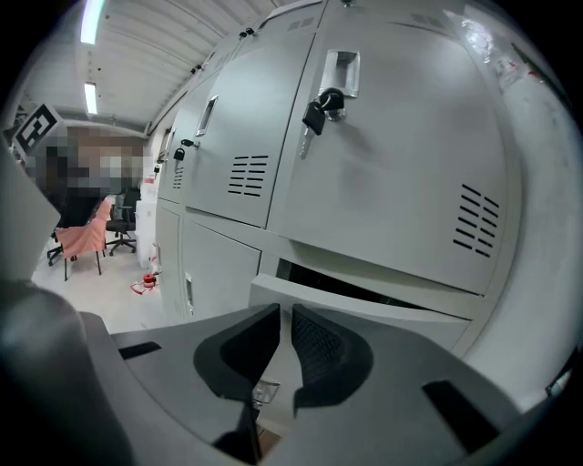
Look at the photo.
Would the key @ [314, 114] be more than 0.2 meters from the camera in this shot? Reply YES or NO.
NO.
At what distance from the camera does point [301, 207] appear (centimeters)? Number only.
13.6
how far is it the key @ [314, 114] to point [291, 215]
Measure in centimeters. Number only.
9.4
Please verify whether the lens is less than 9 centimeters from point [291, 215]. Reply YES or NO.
NO.
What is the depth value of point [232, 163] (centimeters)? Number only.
20.0
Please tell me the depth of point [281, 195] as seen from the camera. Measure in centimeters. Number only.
16.7
